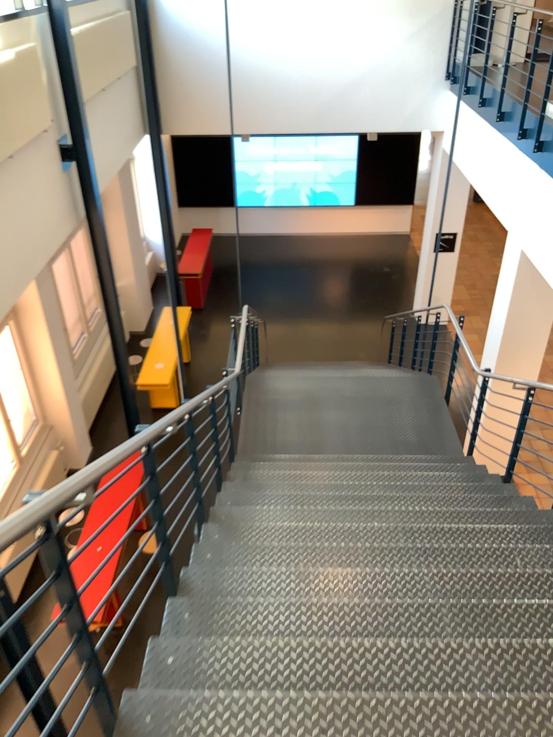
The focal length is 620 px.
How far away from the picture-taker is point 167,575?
269 centimetres

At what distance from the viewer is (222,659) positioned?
7.17ft

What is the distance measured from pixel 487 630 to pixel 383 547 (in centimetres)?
89

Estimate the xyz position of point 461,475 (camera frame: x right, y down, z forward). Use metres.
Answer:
(1.42, 0.88, 4.73)

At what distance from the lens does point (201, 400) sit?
4.03 metres

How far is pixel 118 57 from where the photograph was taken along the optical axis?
2529 mm

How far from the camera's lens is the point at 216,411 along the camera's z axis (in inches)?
180

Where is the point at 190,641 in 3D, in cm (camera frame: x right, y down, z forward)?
(-32, 105, 231)

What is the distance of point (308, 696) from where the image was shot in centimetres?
192

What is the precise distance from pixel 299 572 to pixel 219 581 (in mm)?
381

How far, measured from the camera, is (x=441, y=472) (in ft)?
15.9

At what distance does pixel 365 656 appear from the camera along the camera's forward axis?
7.19 ft

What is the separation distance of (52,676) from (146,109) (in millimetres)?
2274

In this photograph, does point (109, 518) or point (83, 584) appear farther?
point (109, 518)

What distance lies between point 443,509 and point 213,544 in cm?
152

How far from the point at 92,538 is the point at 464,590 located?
173cm

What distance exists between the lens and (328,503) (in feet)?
13.3

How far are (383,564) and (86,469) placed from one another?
2.03 meters

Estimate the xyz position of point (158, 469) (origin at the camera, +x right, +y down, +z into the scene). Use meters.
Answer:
(-0.53, 0.49, 2.81)
